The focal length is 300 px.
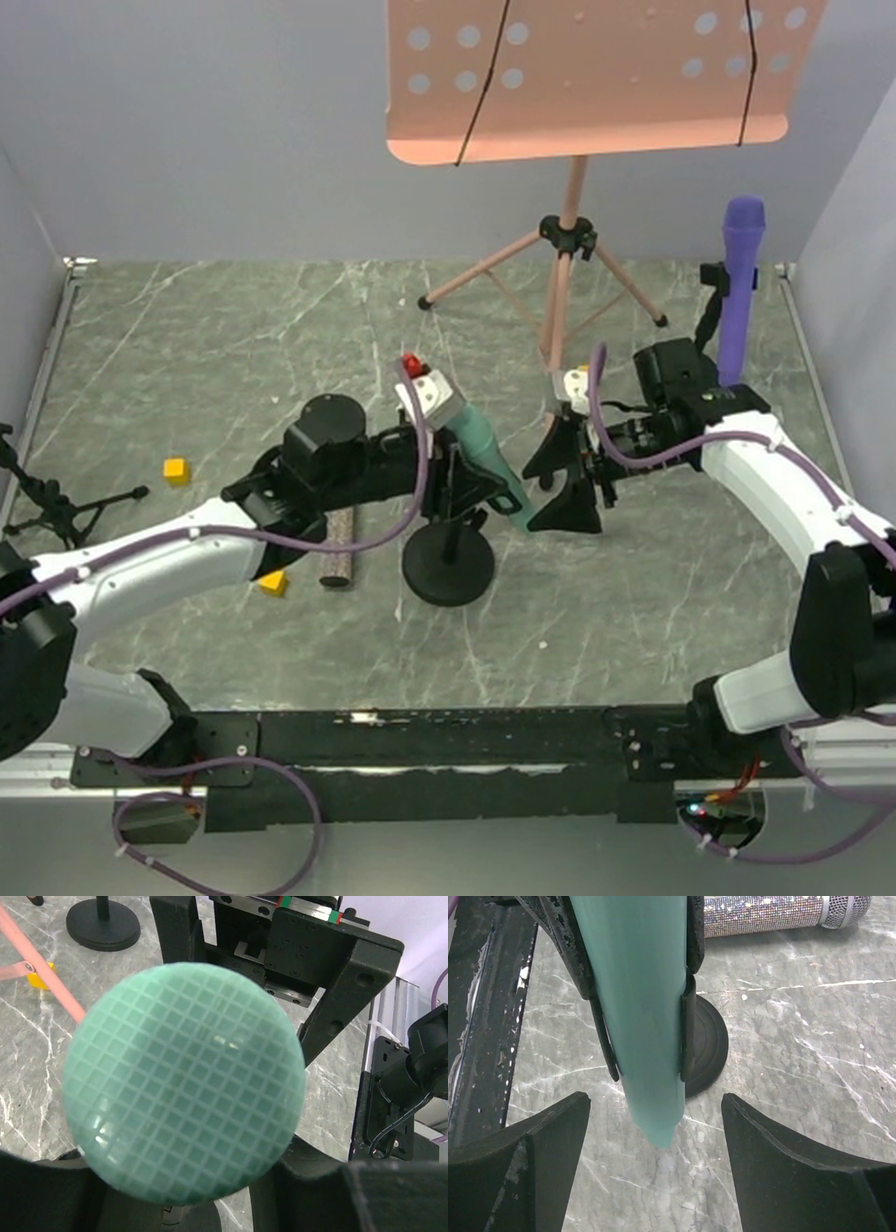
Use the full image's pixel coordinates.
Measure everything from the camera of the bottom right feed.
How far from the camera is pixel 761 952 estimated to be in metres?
0.34

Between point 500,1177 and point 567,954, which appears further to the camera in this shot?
point 567,954

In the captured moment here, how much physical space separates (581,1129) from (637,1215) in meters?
0.17

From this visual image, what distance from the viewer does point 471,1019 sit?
356 millimetres

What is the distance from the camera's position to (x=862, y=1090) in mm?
281

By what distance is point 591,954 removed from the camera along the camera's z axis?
0.10 m

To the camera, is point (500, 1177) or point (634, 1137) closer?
point (500, 1177)

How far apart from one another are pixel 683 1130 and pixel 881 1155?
0.563 feet

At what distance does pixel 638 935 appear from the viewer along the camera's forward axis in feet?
0.30

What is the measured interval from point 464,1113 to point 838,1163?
366mm

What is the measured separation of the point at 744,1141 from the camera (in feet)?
0.36

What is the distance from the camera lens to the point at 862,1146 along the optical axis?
0.876 ft

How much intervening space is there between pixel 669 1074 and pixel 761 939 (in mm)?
265

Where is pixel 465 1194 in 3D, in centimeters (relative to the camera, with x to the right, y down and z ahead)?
(-4.2, 2.7, 6.0)

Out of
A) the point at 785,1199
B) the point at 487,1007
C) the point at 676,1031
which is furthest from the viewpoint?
the point at 487,1007

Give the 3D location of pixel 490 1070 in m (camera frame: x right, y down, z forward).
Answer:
(-0.204, 0.007, 0.334)

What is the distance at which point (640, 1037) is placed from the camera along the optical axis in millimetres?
121
